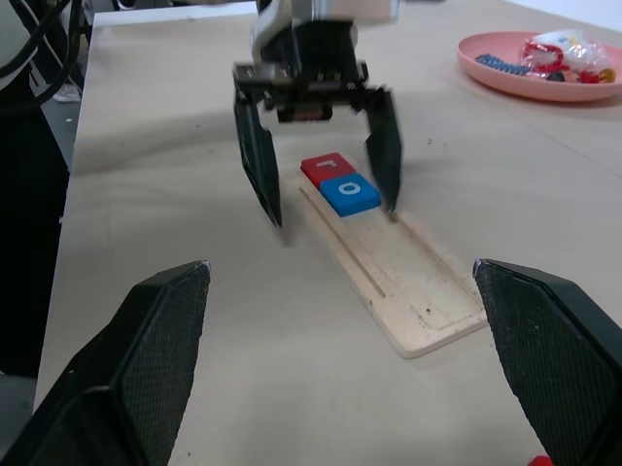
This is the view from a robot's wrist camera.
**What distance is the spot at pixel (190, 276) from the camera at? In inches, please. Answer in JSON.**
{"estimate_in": 3.4}

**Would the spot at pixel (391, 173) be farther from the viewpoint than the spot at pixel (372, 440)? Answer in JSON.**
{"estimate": true}

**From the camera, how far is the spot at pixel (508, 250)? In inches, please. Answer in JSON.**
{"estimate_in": 8.6}

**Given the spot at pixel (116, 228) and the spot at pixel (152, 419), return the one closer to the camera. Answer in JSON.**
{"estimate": "spot at pixel (152, 419)"}

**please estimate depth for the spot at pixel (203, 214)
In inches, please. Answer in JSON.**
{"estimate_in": 9.7}

